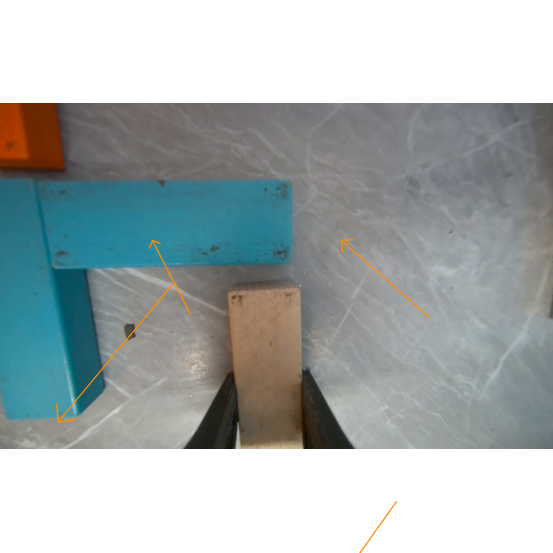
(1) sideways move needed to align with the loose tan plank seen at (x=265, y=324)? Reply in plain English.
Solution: 0.3 cm to the left, more or less.
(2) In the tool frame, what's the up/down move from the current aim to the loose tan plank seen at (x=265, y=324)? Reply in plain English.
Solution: Move 3.5 cm up.
